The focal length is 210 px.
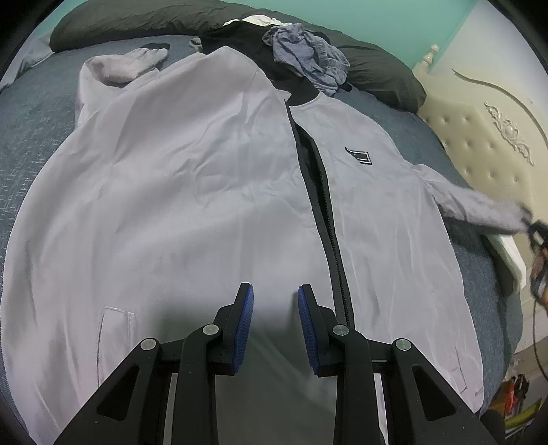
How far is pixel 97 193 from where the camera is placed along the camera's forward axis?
0.365 ft

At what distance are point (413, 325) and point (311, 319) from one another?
14.9 cm

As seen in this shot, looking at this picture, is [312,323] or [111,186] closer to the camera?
[312,323]

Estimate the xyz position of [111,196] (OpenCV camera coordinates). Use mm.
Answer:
(-117, -24, 117)

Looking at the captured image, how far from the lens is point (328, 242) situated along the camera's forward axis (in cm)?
17.8

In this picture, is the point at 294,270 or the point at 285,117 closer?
the point at 294,270

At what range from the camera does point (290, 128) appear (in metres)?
0.24

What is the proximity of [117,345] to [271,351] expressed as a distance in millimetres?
96

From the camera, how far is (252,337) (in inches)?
4.65

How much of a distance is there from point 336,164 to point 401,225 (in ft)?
0.37

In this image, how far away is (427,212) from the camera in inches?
10.17

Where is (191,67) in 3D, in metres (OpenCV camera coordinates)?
(-0.080, -0.159, 0.146)

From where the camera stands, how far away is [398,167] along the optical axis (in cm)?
29.4

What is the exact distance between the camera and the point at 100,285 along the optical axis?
9.3cm

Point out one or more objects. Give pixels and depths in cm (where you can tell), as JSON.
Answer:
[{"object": "long dark pillow", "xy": [377, 75], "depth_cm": 68.9}, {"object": "crumpled blue-grey garment", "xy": [308, 58], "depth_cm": 40.1}, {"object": "blue bed", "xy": [31, 113]}, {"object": "pale lilac zip jacket", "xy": [192, 192], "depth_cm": 14.7}]

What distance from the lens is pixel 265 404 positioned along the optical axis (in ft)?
0.31

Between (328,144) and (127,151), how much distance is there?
0.24 meters

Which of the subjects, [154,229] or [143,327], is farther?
[154,229]
